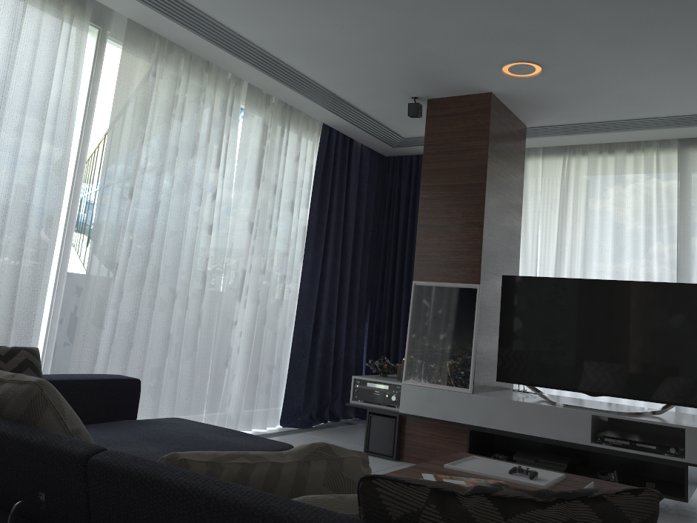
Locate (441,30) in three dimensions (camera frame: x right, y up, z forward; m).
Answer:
(0.53, 1.31, 3.62)

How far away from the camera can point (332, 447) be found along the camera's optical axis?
128cm

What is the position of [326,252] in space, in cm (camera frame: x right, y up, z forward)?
(-19, 8, 576)

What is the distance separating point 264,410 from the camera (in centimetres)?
515

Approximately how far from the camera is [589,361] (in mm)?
4073

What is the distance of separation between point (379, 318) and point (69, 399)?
3.67 m

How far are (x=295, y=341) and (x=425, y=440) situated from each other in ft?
4.88

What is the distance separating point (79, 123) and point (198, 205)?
950 mm

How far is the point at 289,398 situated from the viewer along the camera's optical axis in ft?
17.8

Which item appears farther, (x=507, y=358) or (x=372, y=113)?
(x=372, y=113)

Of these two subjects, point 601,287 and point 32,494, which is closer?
point 32,494

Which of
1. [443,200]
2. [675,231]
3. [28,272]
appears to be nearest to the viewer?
[28,272]

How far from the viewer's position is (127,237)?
4015 millimetres

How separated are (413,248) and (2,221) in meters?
3.78

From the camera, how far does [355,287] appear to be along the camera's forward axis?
6.14m

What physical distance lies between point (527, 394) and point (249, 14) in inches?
122

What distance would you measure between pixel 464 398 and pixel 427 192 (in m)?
1.42

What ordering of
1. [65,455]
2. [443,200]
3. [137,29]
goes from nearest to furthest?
1. [65,455]
2. [137,29]
3. [443,200]

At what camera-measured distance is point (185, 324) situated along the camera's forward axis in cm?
442

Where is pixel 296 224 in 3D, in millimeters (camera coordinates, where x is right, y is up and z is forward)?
(-429, 311, 5412)

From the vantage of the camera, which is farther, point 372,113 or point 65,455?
point 372,113

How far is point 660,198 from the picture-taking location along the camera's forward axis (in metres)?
5.20

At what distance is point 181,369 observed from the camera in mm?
4463
